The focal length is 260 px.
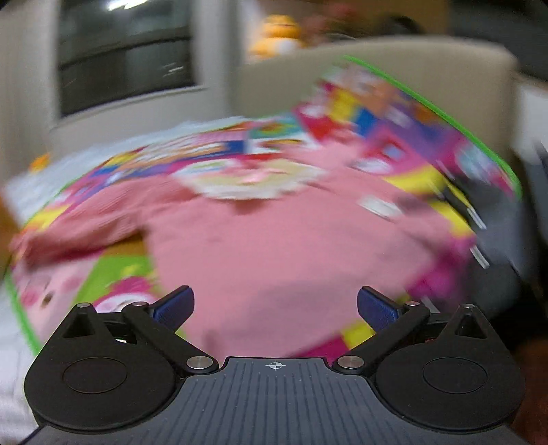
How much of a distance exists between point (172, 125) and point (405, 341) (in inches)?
93.67

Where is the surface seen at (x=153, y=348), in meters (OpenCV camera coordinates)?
(-0.039, 0.038, 0.067)

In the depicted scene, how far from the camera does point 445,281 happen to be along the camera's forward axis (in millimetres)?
222

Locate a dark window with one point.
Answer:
(127,58)

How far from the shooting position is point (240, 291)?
0.209 m

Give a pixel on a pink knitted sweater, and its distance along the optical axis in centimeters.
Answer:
(274,233), 27.5 centimeters

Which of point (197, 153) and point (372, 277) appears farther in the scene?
point (197, 153)

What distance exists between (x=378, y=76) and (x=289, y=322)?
0.630 metres

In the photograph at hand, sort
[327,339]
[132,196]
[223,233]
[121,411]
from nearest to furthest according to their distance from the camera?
[121,411] < [327,339] < [223,233] < [132,196]

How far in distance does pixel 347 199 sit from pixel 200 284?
0.224 m

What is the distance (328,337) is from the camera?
0.598ft

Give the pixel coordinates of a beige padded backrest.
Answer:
(428, 65)

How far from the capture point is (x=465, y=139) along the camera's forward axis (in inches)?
15.14

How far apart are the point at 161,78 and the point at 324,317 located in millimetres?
2480

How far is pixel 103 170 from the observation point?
2.079 feet

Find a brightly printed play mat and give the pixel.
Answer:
(404, 137)

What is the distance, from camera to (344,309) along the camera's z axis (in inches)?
7.95

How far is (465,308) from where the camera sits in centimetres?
7.7

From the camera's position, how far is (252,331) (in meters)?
0.180

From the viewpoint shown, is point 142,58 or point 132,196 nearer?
point 132,196

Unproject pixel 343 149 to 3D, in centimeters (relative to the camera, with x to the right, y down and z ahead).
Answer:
(15.6, -18.5, 57.4)
